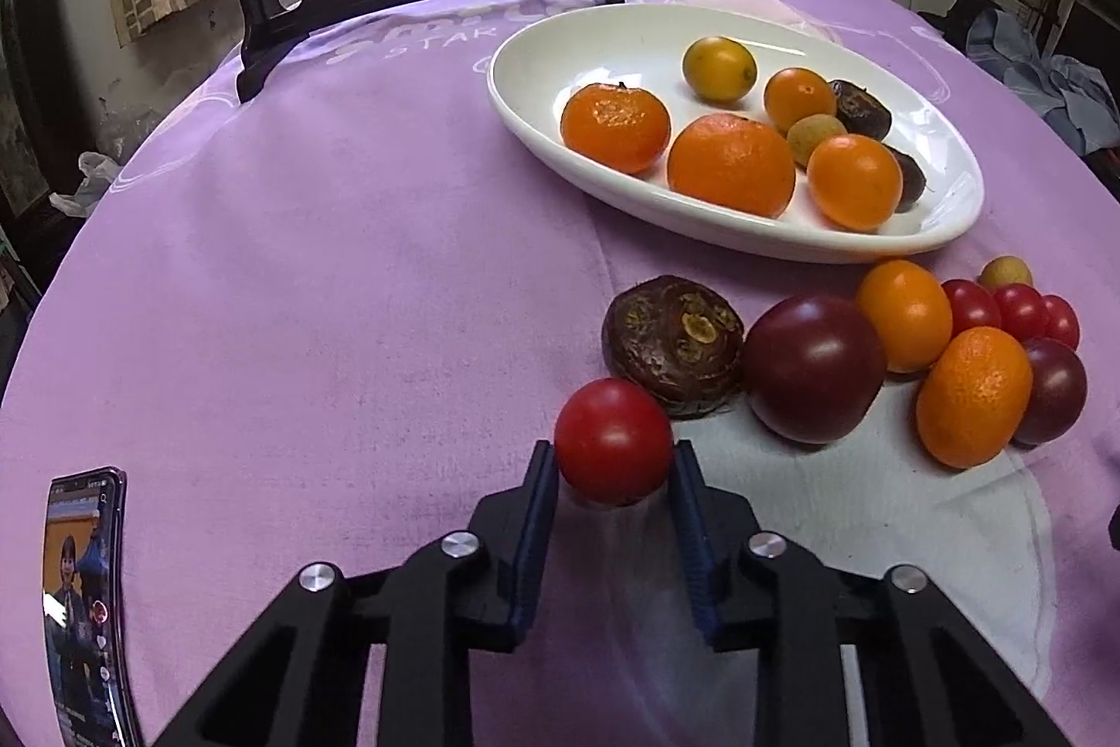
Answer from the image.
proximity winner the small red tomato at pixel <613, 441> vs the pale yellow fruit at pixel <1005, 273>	The small red tomato.
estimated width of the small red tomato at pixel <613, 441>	2.8 cm.
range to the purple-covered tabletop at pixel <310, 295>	15.7 cm.
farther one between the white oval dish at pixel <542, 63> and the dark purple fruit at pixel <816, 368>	The white oval dish.
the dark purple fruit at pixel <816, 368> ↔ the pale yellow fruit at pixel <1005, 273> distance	13.1 cm.
